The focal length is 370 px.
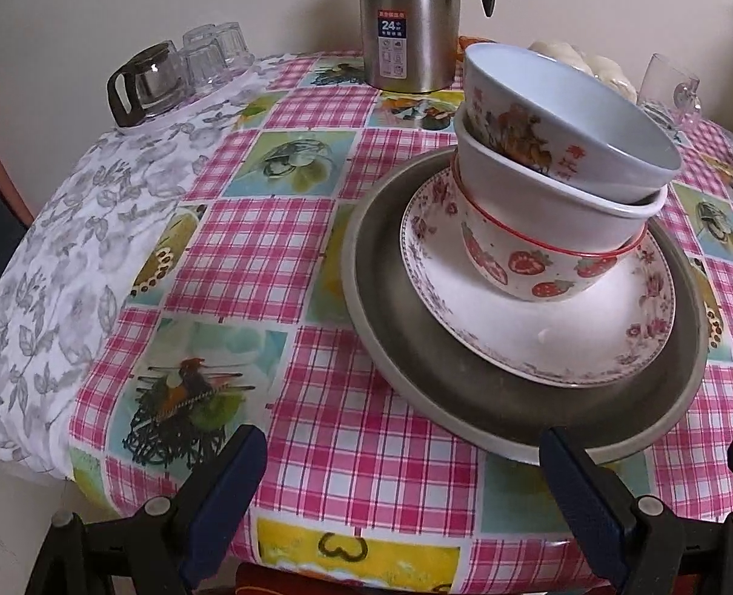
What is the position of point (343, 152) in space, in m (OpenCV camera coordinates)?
(-0.025, -0.149, 0.362)

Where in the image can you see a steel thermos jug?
(412,3)

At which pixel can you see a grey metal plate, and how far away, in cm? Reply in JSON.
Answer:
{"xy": [438, 378], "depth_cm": 17.3}

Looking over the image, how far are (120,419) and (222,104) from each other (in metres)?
0.458

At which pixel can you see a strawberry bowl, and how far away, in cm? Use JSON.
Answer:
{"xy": [523, 269], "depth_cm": 17.1}

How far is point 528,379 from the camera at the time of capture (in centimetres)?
15.5

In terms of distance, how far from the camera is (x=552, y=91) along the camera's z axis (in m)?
0.170

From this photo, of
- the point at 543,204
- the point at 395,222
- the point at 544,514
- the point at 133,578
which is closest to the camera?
the point at 133,578

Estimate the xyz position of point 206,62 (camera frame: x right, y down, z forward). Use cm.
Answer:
(-25.1, -36.2, 44.7)

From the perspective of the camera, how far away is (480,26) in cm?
49.5

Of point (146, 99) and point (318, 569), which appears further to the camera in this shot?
point (146, 99)

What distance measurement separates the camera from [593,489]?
0.222 feet

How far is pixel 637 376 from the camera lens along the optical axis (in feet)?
0.511

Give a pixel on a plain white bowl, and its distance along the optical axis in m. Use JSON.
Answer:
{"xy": [523, 197], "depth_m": 0.140}

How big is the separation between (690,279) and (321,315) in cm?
25.9

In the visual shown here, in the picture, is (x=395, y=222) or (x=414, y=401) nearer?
(x=414, y=401)

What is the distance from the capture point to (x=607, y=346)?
0.182 m

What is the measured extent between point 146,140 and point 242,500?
0.556 meters

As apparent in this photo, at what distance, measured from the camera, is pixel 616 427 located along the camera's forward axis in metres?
0.141

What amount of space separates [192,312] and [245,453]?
0.672 feet

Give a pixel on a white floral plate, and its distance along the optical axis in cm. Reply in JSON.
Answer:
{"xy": [523, 330], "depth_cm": 19.6}

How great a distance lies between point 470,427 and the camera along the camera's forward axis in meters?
0.146
